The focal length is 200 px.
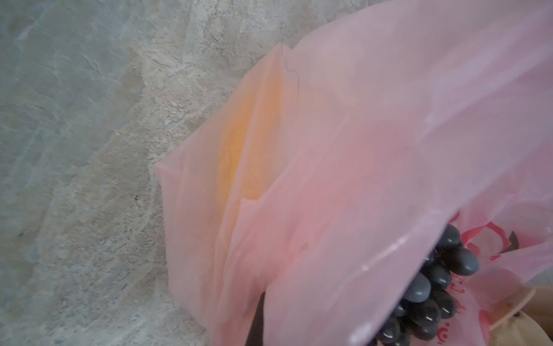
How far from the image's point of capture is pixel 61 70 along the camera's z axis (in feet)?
0.401

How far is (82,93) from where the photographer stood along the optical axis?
4.90 inches

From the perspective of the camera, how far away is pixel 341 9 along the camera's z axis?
0.221m

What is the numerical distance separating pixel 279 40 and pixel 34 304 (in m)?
0.234

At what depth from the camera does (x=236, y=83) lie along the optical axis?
163 mm

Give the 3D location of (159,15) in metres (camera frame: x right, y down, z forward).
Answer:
(-0.085, -0.107, 0.151)

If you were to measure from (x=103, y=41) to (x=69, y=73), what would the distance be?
0.029 meters

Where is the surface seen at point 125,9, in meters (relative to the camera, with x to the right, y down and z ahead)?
(-0.105, -0.105, 0.142)

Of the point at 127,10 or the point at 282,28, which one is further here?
the point at 282,28

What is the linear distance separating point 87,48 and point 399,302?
9.85 inches

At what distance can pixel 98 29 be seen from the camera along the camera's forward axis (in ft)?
0.440

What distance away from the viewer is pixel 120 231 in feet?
0.387

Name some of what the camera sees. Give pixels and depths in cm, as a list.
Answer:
- glossy grapes [432,291]: 13.4 cm

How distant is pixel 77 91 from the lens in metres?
0.123

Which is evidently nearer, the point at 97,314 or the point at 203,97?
the point at 97,314

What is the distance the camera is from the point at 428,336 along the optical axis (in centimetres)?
12.2

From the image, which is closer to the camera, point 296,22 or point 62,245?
point 62,245

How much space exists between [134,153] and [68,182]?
0.037m
